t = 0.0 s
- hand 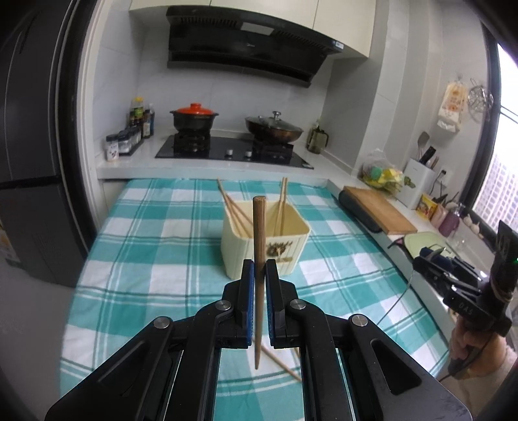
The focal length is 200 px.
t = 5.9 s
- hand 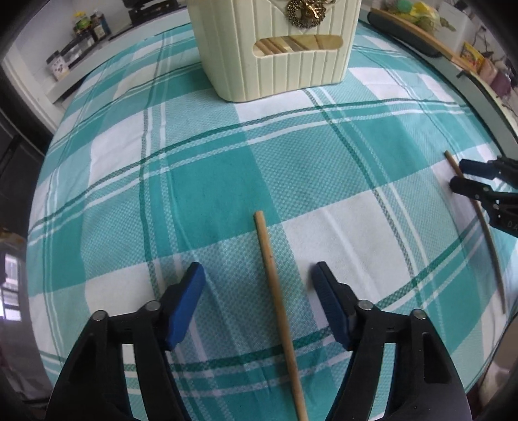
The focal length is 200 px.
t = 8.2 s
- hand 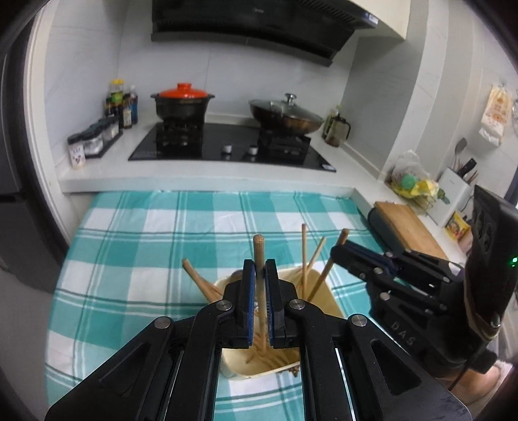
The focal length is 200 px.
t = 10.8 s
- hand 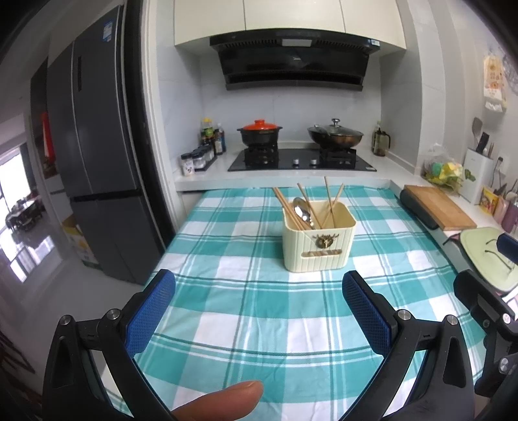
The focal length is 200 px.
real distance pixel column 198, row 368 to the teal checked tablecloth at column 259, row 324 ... 5.9 in
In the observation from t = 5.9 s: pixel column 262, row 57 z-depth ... 5.3 in
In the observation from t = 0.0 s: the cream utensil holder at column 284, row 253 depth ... 15.5 in
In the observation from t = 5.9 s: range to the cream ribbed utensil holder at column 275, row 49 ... 5.2 in
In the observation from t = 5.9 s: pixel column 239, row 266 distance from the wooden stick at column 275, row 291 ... 1.1 in
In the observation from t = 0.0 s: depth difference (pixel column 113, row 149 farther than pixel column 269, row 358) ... 14.2 in
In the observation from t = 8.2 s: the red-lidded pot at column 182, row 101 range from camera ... 22.8 in
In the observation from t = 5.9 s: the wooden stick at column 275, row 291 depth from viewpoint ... 4.6 in
